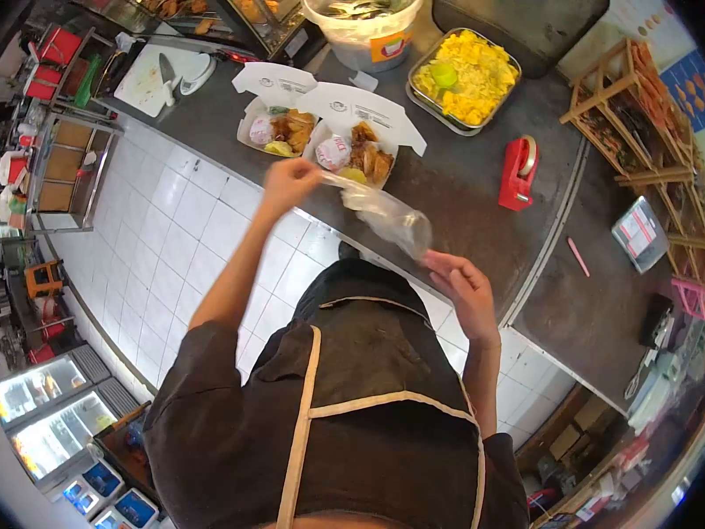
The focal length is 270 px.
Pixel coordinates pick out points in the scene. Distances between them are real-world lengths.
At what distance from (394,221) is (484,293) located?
6.68 inches

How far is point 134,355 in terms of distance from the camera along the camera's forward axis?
5.858 ft

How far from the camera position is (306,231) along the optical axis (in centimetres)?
145.3

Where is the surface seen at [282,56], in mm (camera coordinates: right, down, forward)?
(-167, -514, 505)

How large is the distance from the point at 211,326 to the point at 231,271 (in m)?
0.081

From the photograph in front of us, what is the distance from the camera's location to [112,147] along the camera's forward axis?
4.883 feet

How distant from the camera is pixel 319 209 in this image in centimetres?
60.6

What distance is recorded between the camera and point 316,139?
0.575 m

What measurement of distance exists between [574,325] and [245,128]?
1025mm

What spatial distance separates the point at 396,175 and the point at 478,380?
1.507 ft

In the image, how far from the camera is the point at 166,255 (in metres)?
1.557

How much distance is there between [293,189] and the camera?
39.2 cm

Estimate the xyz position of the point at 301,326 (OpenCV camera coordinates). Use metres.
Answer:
(-0.072, 0.088, 0.373)

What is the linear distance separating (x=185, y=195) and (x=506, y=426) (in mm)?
2849

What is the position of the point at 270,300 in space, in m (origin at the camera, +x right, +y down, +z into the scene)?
(-0.481, 0.211, 1.529)

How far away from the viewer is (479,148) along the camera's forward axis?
540 millimetres

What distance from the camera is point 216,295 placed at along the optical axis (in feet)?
1.110

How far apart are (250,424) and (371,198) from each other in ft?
1.092
